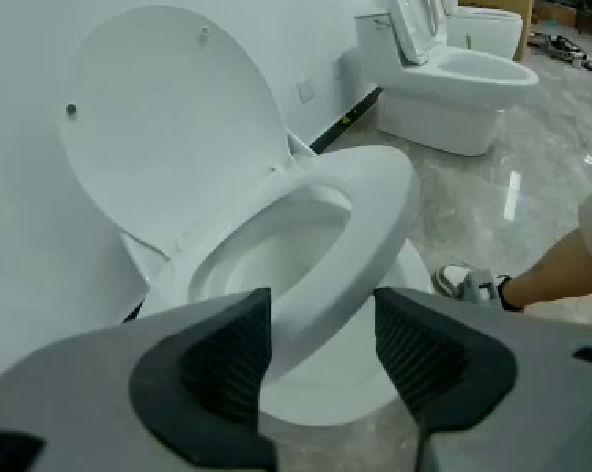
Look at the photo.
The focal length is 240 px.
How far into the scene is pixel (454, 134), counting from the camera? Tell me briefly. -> The camera is 0.845 metres from pixel (454, 134).
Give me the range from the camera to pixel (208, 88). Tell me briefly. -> I'd estimate 0.367 metres.
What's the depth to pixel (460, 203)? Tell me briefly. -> I'd say 0.797 metres.
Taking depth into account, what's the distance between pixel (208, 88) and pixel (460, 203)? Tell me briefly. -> 0.927 metres or so.
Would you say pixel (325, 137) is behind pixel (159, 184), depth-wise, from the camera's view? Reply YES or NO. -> YES
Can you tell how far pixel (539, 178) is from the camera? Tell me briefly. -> Close to 0.706 metres.
